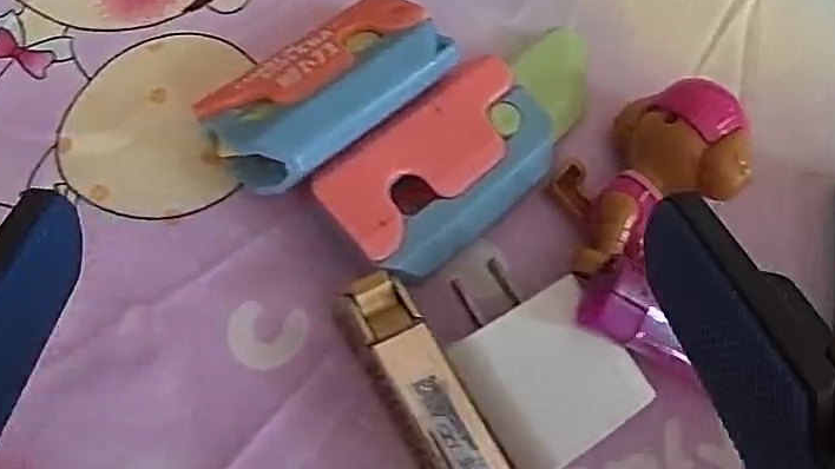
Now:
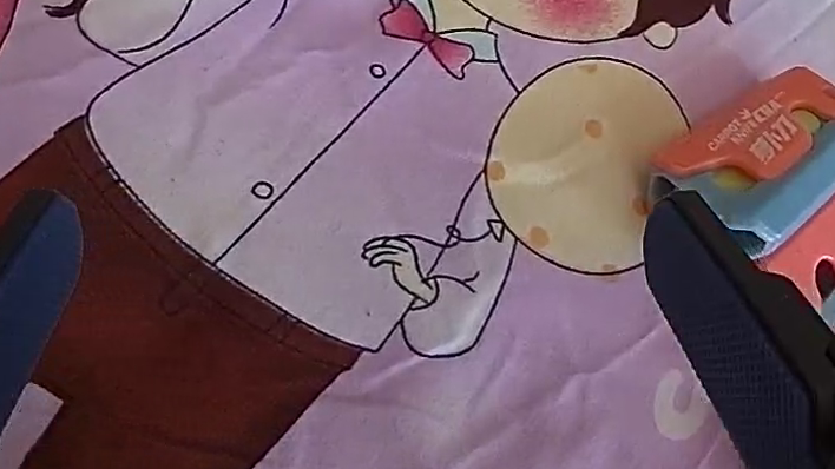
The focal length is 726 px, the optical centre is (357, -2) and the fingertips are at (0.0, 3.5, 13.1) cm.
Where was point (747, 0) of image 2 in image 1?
out of view
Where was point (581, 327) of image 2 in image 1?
[141, 265]
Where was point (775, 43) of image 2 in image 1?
out of view
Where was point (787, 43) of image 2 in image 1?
out of view
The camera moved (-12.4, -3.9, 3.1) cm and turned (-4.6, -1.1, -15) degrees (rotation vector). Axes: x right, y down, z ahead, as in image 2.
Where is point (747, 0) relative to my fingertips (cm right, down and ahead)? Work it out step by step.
Match in image 1: out of view, so can't triangulate
Depth ~ 22.0 cm
Right of the camera ~ 13.1 cm
Down from the camera ~ 0.1 cm
Offset = (right, down, depth) - fingertips = (13.1, 0.1, 22.0) - (0.0, 3.5, 13.1) = (13.1, -3.4, 8.9) cm
Between the fingers? no
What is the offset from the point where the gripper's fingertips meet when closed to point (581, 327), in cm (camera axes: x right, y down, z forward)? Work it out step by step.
Match in image 1: (141, 265)
Lens distortion: too large to triangulate
Depth ~ 15.7 cm
Right of the camera ~ 5.4 cm
Down from the camera ~ 8.0 cm
Offset = (right, down, depth) - fingertips = (5.4, 8.0, 15.7) - (0.0, 3.5, 13.1) = (5.4, 4.5, 2.6) cm
Between the fingers? no
